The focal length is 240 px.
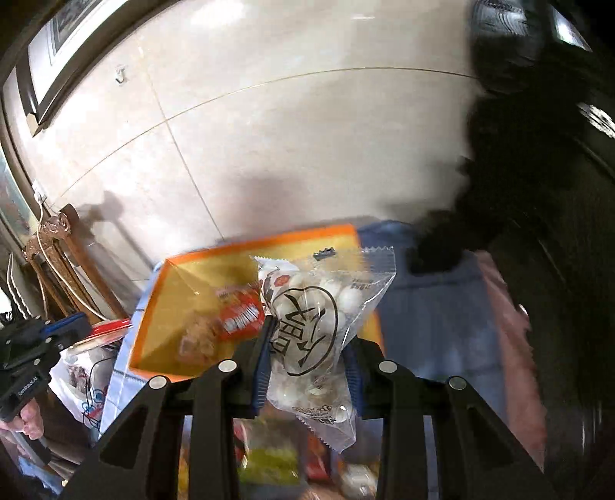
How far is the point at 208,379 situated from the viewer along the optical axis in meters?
0.068

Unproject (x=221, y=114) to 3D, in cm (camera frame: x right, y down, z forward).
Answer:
(-12.7, -21.0, 27.8)

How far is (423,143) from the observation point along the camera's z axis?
287 mm

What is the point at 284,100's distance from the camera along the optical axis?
0.263 metres

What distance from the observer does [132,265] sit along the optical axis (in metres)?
0.584

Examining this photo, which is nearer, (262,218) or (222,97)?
(222,97)

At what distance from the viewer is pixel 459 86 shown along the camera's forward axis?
0.209 m

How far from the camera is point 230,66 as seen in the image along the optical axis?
223 mm

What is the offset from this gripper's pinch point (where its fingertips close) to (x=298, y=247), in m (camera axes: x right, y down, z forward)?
(-0.018, -0.057, 0.215)

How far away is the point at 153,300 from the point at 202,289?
11.2cm

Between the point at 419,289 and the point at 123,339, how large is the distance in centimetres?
62.9

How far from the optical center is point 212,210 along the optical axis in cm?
41.4

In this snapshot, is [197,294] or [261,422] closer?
[261,422]

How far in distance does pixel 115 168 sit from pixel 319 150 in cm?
41.2

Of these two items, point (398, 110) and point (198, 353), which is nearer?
point (398, 110)

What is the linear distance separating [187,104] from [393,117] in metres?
0.296

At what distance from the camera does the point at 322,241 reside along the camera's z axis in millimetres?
337

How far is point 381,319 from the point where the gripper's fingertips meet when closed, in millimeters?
242

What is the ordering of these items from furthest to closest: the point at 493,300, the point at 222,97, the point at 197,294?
1. the point at 197,294
2. the point at 493,300
3. the point at 222,97

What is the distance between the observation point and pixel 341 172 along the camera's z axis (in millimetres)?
341

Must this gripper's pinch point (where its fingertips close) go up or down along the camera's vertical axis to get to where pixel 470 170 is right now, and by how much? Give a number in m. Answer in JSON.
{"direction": "up", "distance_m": 0.149}

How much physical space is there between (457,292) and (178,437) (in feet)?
1.329

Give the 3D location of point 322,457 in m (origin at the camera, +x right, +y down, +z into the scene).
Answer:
(0.015, 0.227, 0.207)

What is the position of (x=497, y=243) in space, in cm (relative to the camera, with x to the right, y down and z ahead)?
(30.7, -2.9, 30.0)

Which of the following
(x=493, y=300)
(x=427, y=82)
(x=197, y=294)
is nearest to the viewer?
(x=427, y=82)

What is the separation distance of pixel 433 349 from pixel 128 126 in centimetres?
61.0

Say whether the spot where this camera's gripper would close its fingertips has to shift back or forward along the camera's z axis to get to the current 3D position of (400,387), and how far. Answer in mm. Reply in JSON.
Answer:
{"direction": "back", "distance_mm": 62}
